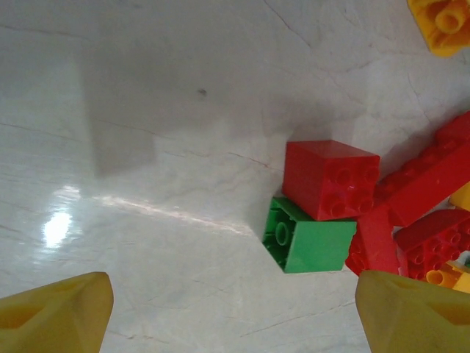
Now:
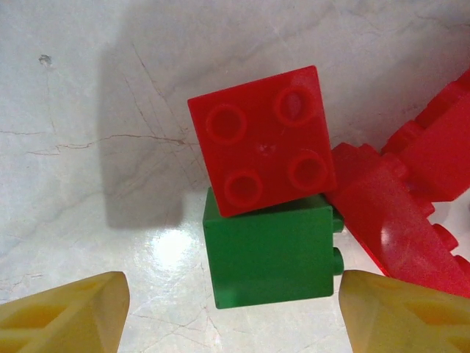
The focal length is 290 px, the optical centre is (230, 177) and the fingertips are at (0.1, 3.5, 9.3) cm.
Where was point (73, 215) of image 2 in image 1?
[177, 201]
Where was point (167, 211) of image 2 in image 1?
[242, 209]
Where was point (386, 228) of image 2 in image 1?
[372, 237]
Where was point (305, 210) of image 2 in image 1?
[346, 222]
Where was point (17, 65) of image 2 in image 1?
[181, 91]
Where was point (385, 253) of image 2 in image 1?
[369, 250]
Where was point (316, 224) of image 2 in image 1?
[348, 230]
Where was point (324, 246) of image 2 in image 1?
[347, 242]
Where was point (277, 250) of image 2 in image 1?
[327, 242]
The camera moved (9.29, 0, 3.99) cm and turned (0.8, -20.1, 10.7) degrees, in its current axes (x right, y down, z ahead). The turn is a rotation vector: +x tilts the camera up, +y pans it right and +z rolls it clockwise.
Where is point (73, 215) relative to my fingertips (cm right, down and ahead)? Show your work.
Same point in image 1: (177, 201)
Lens distortion: small
With the camera's turn undone = (177, 201) rotated by (-0.8, 20.1, -10.7) degrees = (285, 205)
Disparity in x = 285 − 73 = 212 px
Pixels from centre = 285 − 230 = 55 px
Depth = (focal length × move right − pixels from centre × move ahead) ÷ disparity = (290 × 9.29 − 55 × 3.99) ÷ 212 = (2694.1 − 219.45) ÷ 212 = 2474.65 ÷ 212 = 11.7 cm
Right of the camera = (x − centre x) × depth ÷ focal length = (73 − 230) × 11.7 ÷ 290 = -6.3 cm
Down from the camera = (y − centre y) × depth ÷ focal length = (215 − 177) × 11.7 ÷ 290 = 1.5 cm
From the fingertips = (right, down, depth) − fingertips = (-6.3, 1.5, 11.7) − (0.1, 3.5, 9.3) = (-6.4, -2.0, 2.4) cm
Is that point where the fingertips would close? no
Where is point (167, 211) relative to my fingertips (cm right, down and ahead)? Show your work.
Same point in image 1: (242, 209)
Lens distortion: small
With the camera's turn undone = (242, 209) rotated by (-0.8, 20.1, -10.7) degrees = (356, 203)
Disparity in x = 356 − 167 = 189 px
Pixels from centre = 356 − 230 = 126 px
Depth = (focal length × move right − pixels from centre × move ahead) ÷ disparity = (290 × 9.29 − 126 × 3.99) ÷ 189 = (2694.1 − 502.74) ÷ 189 = 2191.36 ÷ 189 = 11.6 cm
Right of the camera = (x − centre x) × depth ÷ focal length = (167 − 230) × 11.6 ÷ 290 = -2.5 cm
Down from the camera = (y − centre y) × depth ÷ focal length = (211 − 177) × 11.6 ÷ 290 = 1.4 cm
From the fingertips = (right, down, depth) − fingertips = (-2.5, 1.4, 11.6) − (0.1, 3.5, 9.3) = (-2.6, -2.1, 2.3) cm
Is that point where the fingertips would close? no
